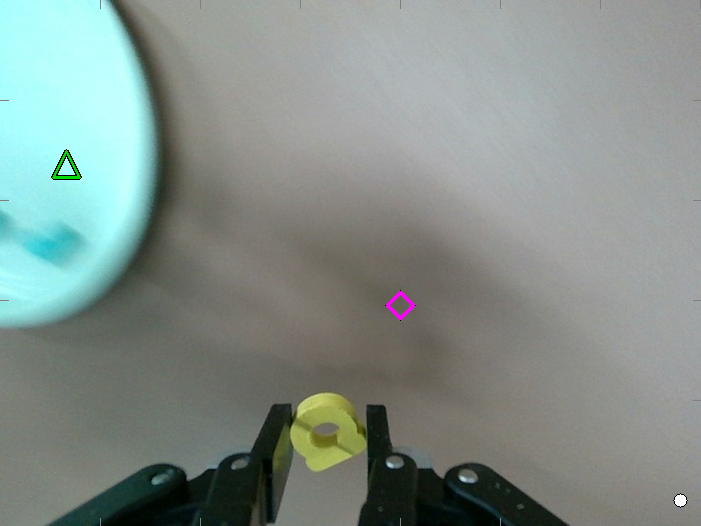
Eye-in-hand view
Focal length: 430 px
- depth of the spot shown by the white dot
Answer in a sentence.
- The spot shown by the white dot has a depth from the camera of 219 mm.
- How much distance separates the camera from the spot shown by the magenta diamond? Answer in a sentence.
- Measured from the camera, the spot shown by the magenta diamond is 214 mm away.
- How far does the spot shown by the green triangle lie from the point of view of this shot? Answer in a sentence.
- Seen from the camera, the spot shown by the green triangle lies at a depth of 217 mm.
